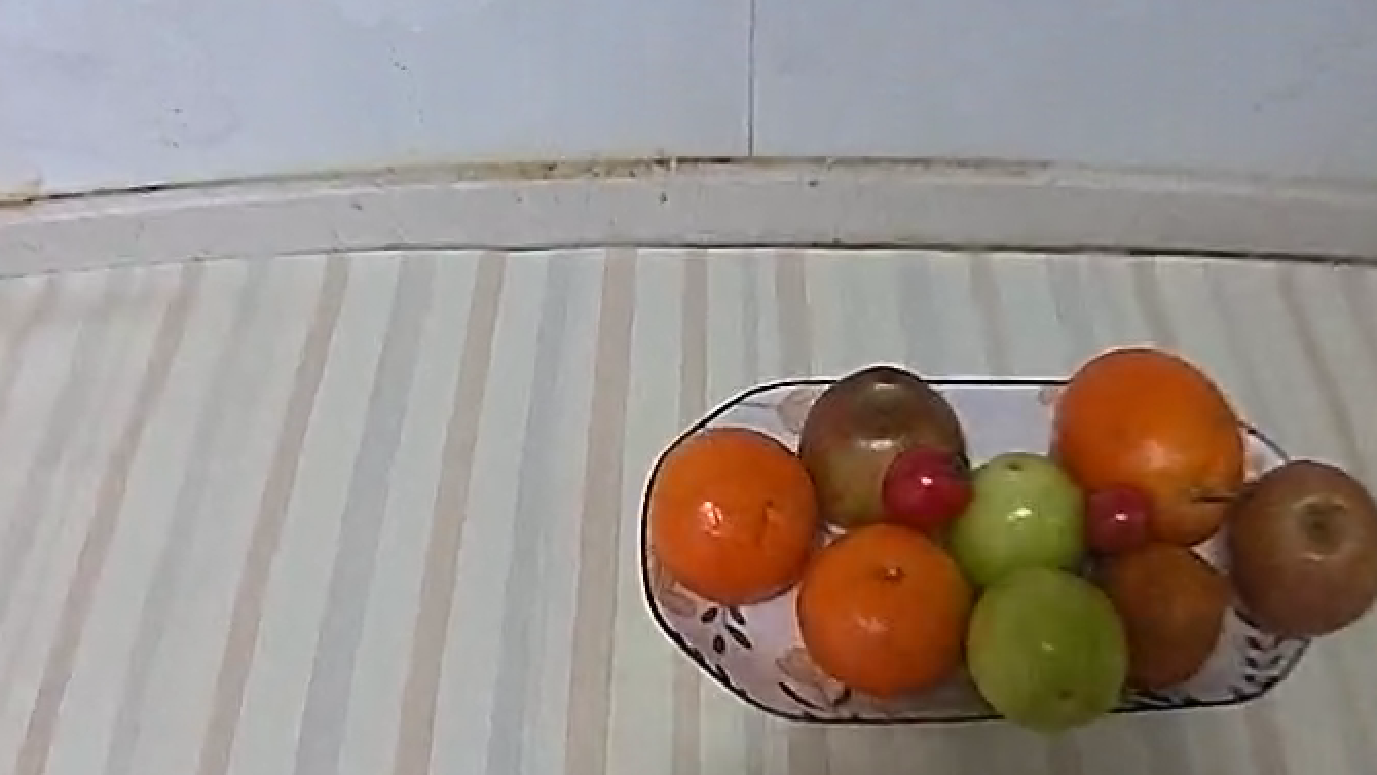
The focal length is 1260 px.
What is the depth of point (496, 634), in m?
0.48
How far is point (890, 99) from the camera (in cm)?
56.1
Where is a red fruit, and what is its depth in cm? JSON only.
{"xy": [929, 486], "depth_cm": 44.0}
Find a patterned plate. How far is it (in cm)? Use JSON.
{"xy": [749, 644], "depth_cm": 46.6}
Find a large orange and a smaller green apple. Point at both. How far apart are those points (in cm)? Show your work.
Large orange: at (736, 512), depth ≈ 44.4 cm
Smaller green apple: at (1022, 523), depth ≈ 43.8 cm
Gap in the image plane ≈ 10.2 cm
Depth gap = 44.4 - 43.8 = 0.6 cm
Total distance = √(gap in the image plane² + depth gap²) = √(10.2² + 0.6²) = 10.2 cm
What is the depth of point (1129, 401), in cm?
45.5
